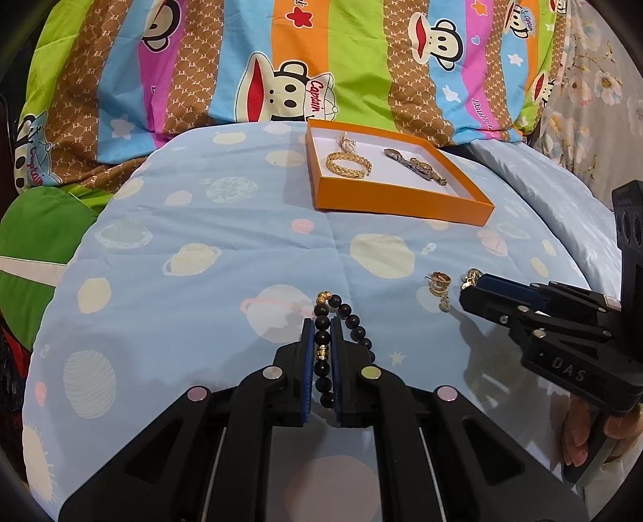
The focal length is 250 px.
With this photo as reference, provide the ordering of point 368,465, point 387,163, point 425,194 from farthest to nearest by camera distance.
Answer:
point 387,163, point 425,194, point 368,465

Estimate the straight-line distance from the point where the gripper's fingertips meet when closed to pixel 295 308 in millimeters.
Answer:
26

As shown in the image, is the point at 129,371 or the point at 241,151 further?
the point at 241,151

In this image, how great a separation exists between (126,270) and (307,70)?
503 millimetres

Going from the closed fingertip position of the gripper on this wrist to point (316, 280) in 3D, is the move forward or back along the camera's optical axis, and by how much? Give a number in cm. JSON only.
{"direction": "forward", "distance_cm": 3.7}

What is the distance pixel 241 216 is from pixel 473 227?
0.810ft

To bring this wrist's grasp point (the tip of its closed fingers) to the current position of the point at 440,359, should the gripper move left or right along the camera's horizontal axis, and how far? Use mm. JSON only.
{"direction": "right", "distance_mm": 76}

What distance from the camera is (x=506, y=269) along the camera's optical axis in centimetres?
20.6

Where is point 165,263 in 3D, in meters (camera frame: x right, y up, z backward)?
(-0.115, -0.002, -0.157)

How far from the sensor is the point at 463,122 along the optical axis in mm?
475

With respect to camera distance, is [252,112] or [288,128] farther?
[252,112]

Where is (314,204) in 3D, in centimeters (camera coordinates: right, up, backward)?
(-0.7, 5.2, -22.6)

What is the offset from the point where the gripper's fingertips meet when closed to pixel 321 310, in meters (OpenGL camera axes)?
(0.000, 0.006, -0.010)

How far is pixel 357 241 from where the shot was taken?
0.199 metres

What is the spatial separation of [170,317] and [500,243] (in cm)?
32.5

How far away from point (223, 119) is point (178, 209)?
0.316 metres

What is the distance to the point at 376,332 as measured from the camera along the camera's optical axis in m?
0.146

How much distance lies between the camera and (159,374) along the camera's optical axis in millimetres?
106

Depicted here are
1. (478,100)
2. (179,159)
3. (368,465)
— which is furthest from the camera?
(478,100)

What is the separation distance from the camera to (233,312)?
5.59 inches

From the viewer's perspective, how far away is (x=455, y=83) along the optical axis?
495mm

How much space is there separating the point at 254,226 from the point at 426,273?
144 mm

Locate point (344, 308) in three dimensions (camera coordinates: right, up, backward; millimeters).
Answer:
(14, -29, -146)

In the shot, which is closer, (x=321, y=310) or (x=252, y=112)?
(x=321, y=310)

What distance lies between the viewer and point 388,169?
0.309 metres

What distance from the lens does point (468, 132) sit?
1.563 feet

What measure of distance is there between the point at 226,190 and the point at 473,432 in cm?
25.3
